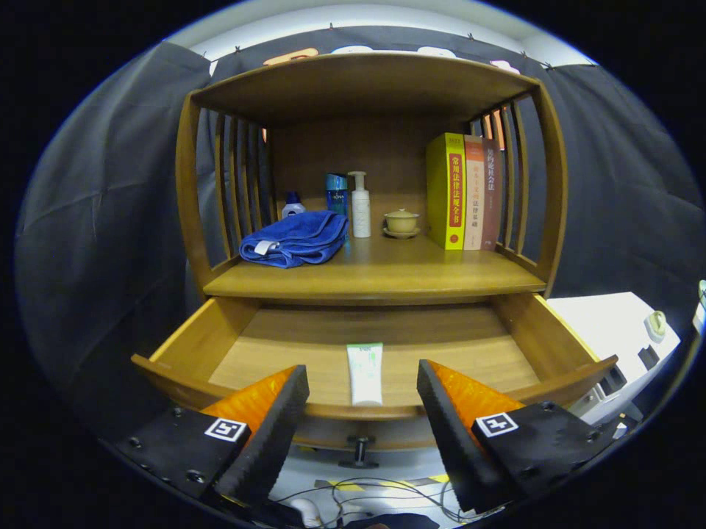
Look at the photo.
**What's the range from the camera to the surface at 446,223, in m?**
Roughly 0.488 meters from the viewpoint.

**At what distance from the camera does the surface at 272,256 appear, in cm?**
45.0 centimeters.

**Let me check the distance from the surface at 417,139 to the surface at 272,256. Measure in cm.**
That's roughly 53.5 centimeters.

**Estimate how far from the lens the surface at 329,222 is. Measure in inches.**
About 20.3 inches.

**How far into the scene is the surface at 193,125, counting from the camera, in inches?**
Roughly 11.5 inches from the viewpoint.

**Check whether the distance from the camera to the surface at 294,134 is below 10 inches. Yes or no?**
no

